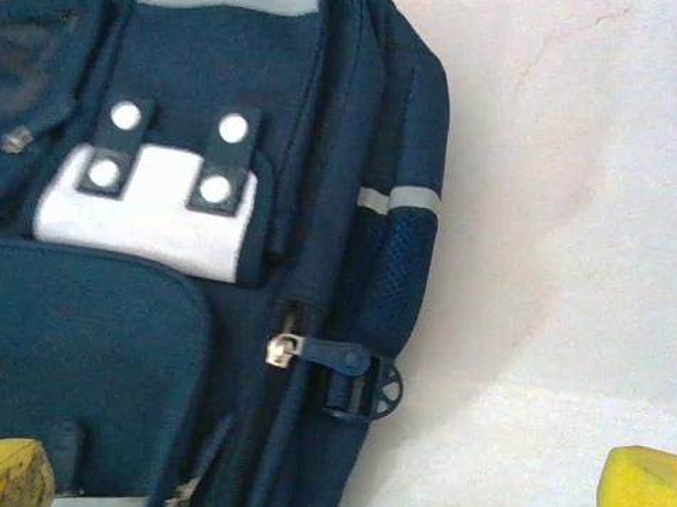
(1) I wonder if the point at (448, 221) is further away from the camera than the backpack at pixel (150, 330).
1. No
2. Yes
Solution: 2
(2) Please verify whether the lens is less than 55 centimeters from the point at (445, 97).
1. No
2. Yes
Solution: 2
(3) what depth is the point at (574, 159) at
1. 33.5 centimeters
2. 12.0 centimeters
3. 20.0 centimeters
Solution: 1
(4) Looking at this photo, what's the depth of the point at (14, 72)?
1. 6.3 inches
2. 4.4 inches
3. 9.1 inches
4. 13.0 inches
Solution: 4
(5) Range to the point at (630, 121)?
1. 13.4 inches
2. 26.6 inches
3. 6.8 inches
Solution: 1
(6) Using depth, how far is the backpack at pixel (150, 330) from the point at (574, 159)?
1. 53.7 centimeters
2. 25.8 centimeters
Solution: 2
